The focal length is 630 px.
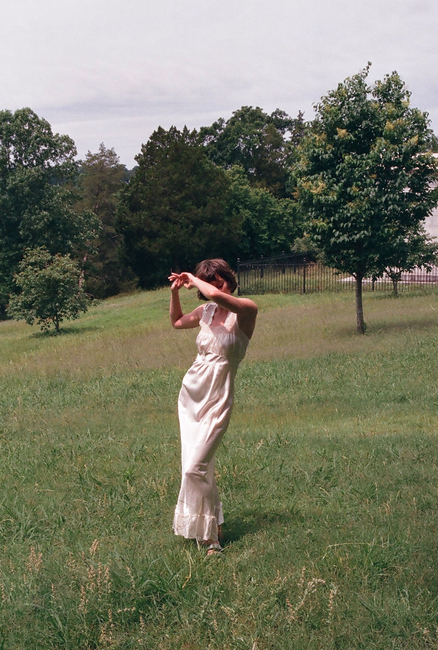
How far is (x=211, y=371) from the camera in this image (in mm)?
3880

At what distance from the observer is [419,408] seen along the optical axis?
8.98 m

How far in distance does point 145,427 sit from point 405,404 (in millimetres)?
3818

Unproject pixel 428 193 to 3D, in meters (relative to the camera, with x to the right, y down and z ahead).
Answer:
(5.22, -3.28, 15.88)

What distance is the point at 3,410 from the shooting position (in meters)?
9.33

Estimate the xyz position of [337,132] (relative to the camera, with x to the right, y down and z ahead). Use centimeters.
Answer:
(299, -486, 1612)

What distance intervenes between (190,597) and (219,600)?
0.55ft

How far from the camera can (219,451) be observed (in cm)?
675

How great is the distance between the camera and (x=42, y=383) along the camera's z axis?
11.3 m

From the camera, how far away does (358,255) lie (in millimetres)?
16402

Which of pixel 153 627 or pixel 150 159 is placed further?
pixel 150 159

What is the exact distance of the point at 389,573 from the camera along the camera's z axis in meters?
3.84

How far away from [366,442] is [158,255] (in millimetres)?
3923

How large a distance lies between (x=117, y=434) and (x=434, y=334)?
9345 mm

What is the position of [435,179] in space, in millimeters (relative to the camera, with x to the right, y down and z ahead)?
(5465, -3686, 16126)

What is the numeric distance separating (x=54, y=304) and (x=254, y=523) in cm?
1834

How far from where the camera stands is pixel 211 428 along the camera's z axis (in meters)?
3.86

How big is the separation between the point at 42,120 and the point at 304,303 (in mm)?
11498

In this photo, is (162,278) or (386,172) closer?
(162,278)

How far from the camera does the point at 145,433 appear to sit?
7.77 meters

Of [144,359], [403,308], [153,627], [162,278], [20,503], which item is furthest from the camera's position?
[403,308]

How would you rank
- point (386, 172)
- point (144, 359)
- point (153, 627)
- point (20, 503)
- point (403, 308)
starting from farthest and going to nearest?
1. point (403, 308)
2. point (386, 172)
3. point (144, 359)
4. point (20, 503)
5. point (153, 627)

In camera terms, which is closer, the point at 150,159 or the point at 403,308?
the point at 150,159
